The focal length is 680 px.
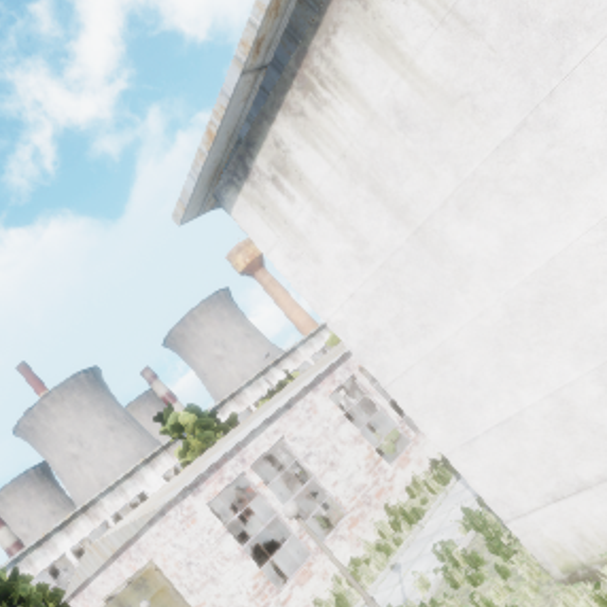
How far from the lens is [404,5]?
26.4 ft

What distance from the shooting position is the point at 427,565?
49.7 feet

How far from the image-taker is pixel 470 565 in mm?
13016

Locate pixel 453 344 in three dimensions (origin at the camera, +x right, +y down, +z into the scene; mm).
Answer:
(1992, 608, 9392)

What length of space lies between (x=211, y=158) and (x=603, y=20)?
5107 mm

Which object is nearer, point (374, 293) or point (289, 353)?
point (374, 293)

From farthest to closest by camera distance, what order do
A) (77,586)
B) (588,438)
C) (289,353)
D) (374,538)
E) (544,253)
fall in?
1. (289,353)
2. (77,586)
3. (374,538)
4. (588,438)
5. (544,253)

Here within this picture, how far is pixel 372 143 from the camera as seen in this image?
8.92m

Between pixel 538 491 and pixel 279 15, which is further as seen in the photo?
pixel 538 491

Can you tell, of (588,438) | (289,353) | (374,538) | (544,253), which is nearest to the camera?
(544,253)

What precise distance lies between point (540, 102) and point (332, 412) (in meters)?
16.2

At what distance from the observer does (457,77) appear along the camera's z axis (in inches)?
316

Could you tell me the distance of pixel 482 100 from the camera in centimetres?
796

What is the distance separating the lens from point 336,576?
18843mm

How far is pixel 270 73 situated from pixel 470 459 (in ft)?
20.0

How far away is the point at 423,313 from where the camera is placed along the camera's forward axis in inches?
372

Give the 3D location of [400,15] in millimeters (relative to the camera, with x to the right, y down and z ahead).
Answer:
(1038, -3170, 8117)

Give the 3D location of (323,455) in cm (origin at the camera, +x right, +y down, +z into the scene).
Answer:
(59, 493, 2145)

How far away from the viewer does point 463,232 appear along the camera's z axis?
8.67m

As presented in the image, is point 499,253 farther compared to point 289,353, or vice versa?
point 289,353

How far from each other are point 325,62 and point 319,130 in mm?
835

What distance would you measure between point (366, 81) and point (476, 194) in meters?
1.91

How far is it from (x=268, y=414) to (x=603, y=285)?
49.2 ft
